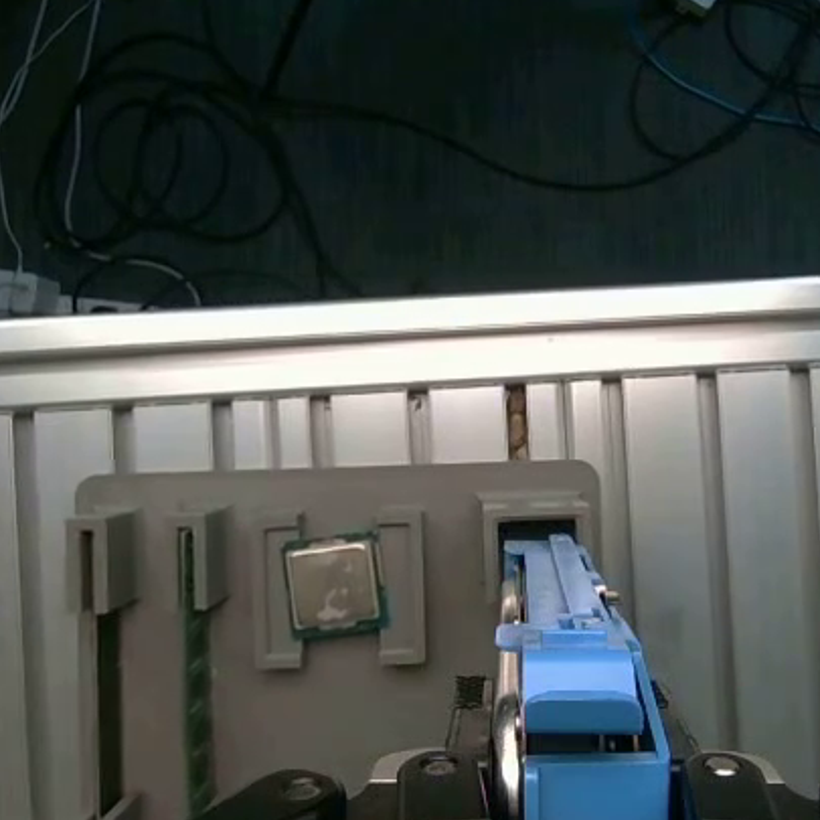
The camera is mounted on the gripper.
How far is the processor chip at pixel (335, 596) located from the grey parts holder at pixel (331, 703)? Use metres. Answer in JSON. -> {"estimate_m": 0.046}
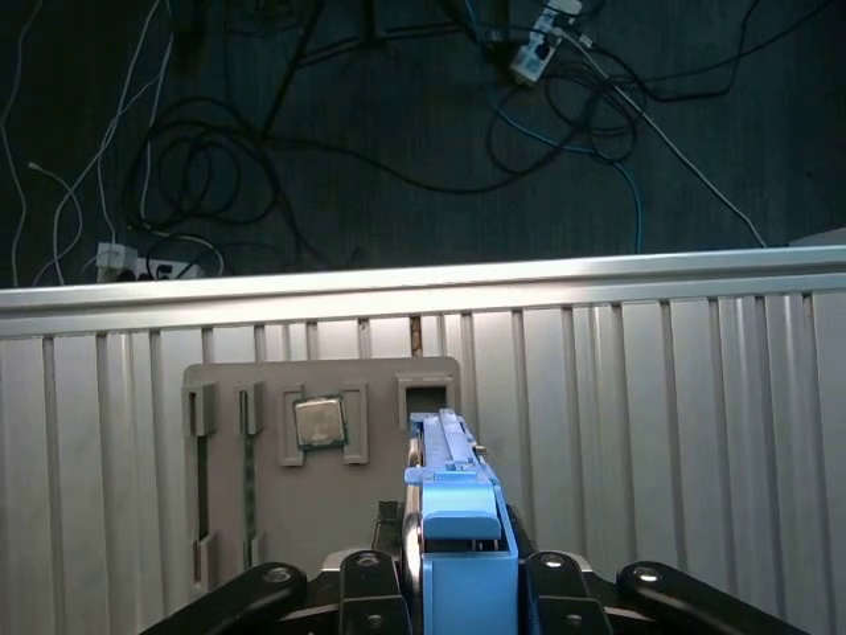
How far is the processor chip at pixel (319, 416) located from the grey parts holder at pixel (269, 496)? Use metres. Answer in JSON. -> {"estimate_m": 0.074}
